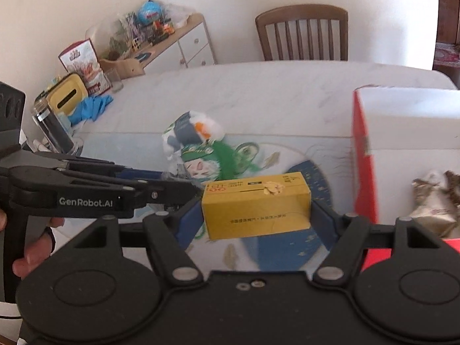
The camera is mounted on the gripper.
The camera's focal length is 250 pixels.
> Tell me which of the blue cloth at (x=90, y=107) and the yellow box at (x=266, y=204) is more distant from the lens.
blue cloth
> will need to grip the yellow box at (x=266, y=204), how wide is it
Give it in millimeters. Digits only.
35
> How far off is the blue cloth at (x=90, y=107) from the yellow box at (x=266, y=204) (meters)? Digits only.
0.787
